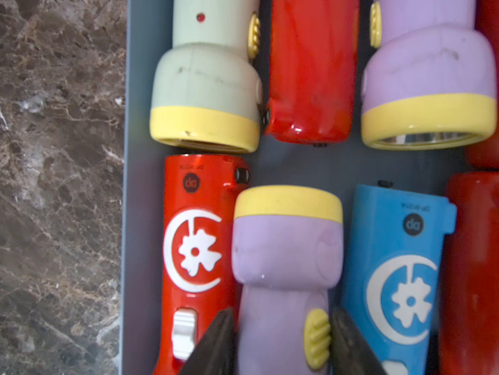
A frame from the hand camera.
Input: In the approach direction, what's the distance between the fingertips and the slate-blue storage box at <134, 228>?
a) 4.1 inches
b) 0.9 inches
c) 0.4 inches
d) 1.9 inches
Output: b
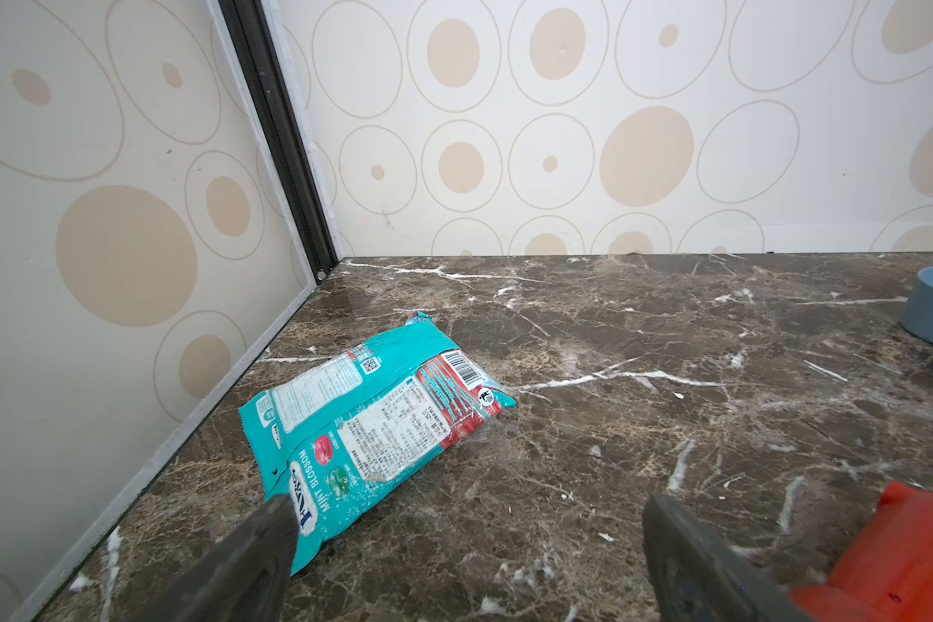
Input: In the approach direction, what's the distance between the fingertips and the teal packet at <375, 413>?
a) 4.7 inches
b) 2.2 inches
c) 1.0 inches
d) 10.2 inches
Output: a
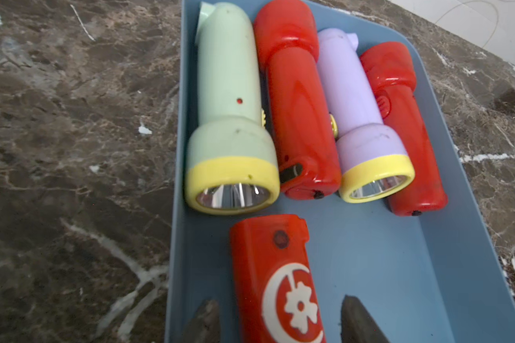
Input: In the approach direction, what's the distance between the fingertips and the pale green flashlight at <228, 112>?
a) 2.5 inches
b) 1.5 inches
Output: a
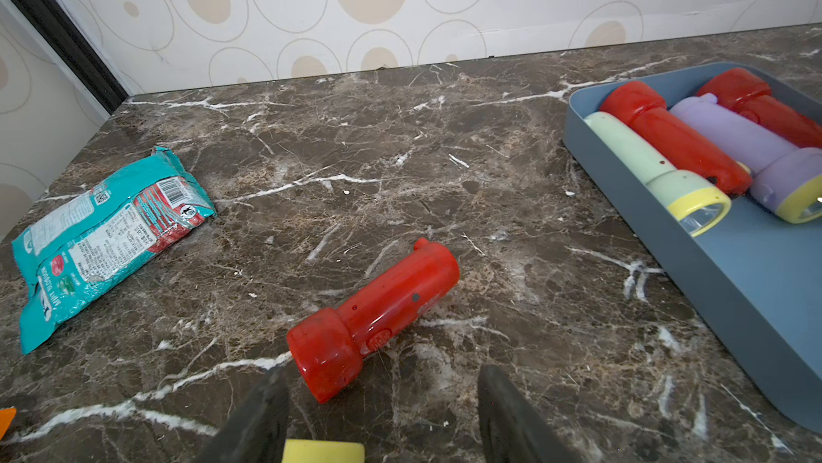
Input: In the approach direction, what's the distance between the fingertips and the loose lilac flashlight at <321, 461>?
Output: 0.6 inches
